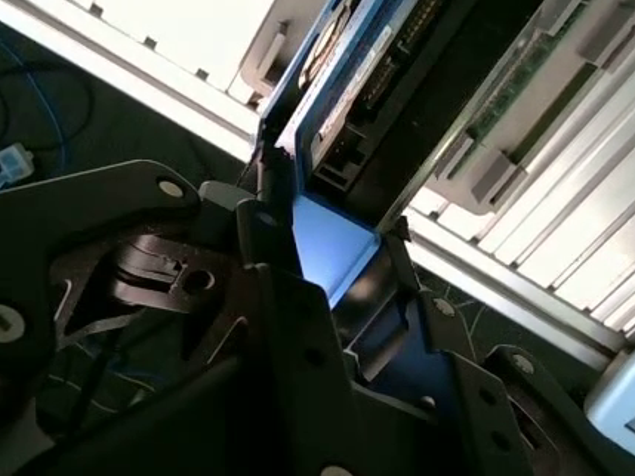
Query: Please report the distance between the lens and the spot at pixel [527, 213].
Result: Approximately 450 mm
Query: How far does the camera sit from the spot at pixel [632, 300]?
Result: Approximately 487 mm
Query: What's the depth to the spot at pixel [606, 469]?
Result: Approximately 102 mm
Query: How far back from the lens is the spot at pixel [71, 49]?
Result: Approximately 384 mm
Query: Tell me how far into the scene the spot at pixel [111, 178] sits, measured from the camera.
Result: Approximately 101 mm
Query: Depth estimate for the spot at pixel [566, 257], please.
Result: Approximately 468 mm
